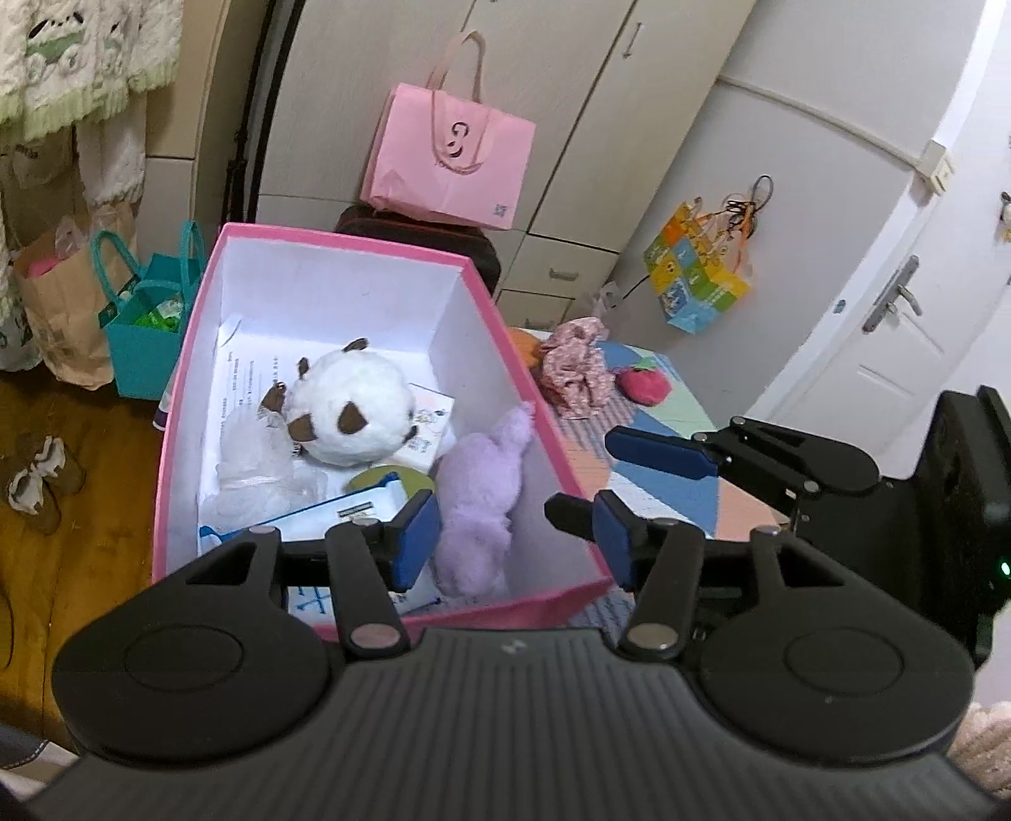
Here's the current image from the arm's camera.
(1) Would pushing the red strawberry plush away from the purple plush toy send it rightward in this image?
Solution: yes
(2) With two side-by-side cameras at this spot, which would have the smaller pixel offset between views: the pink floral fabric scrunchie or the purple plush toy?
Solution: the pink floral fabric scrunchie
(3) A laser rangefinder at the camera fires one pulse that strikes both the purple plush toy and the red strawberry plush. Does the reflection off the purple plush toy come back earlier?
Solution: yes
